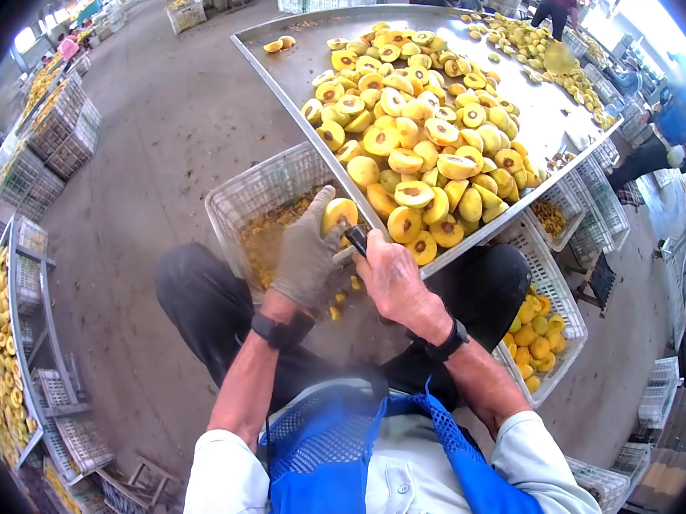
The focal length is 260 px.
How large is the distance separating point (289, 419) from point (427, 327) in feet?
0.888

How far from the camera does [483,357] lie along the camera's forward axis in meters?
0.301

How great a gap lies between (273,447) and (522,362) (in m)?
0.721

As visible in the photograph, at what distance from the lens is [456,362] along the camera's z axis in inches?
12.17

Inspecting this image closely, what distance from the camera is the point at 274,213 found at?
0.885 m

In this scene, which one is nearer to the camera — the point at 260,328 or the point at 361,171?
the point at 260,328

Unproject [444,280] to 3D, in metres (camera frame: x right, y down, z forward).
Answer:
(0.205, 0.047, 0.504)

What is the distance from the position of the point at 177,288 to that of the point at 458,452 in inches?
17.08

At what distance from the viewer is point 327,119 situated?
526 mm

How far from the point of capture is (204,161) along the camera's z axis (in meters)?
1.004

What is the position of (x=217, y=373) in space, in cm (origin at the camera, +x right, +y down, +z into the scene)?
(-20.4, 18.5, 35.8)

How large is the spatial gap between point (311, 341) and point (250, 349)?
1.813 feet

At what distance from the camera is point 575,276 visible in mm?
915

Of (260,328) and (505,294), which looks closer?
(260,328)

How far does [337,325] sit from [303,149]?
56.0cm

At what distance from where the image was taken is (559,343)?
0.626 meters

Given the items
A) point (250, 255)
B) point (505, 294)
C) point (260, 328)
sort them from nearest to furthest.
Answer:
1. point (260, 328)
2. point (505, 294)
3. point (250, 255)

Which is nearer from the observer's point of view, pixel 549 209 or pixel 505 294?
pixel 505 294

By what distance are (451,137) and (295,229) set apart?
377 millimetres

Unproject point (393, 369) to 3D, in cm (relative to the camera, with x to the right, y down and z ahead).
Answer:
(9.8, 21.9, 47.6)

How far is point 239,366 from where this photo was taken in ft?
1.015

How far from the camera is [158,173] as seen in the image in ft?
3.240

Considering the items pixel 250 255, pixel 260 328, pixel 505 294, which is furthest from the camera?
pixel 250 255
